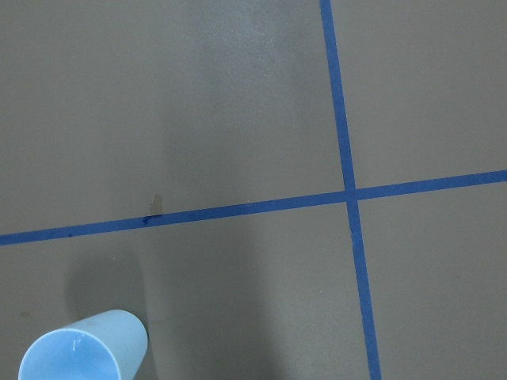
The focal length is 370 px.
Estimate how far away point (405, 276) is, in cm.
32.4
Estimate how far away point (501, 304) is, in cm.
31.9
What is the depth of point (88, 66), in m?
0.348
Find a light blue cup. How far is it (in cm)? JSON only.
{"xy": [83, 348], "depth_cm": 32.4}
